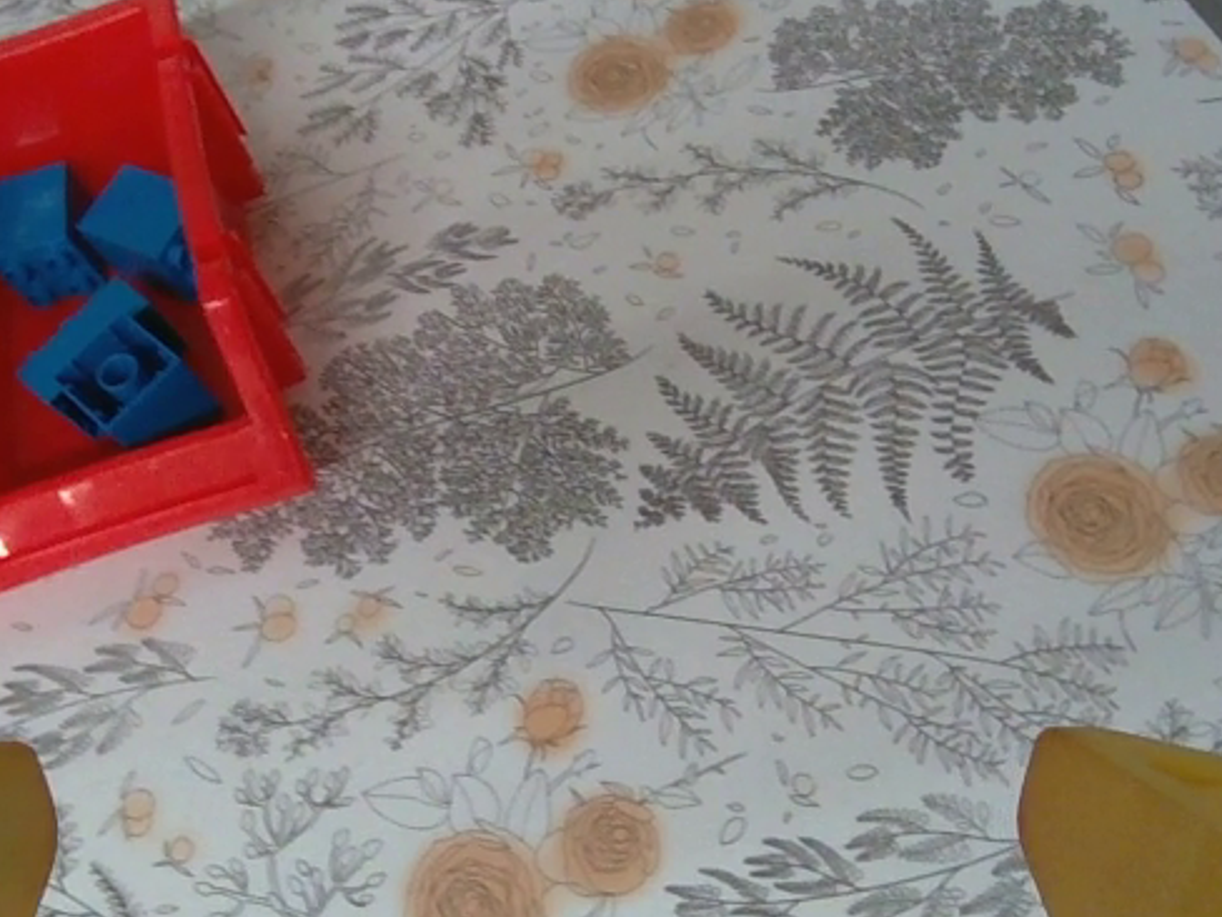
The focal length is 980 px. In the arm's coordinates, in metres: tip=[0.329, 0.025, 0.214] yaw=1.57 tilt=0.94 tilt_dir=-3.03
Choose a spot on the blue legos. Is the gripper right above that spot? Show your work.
Blue legos: at (118, 354)
Going straight down, the gripper lands at: (647, 883)
Offset right in the image ≈ -0.156 m
Offset up in the image ≈ 0.156 m
Image right, in the arm's axes = (cos(yaw), sin(yaw)) = (cos(1.57), sin(1.57)) = (0.001, 1.000)
Image up, in the arm's axes = (-sin(yaw), cos(yaw)) = (-1.000, 0.001)
Move = offset right * image right + offset up * image up = -0.156 * (0.001, 1.000) + 0.156 * (-1.000, 0.001) = (-0.156, -0.156) m
Target = tip + move = (0.329, 0.025) + (-0.156, -0.156) = (0.173, -0.131) m
Distance to move = sqrt((-0.156)^2 + (-0.156)^2) = 0.221 m
Lined up (within 0.02 m)? 0.221 >= 0.02, so no
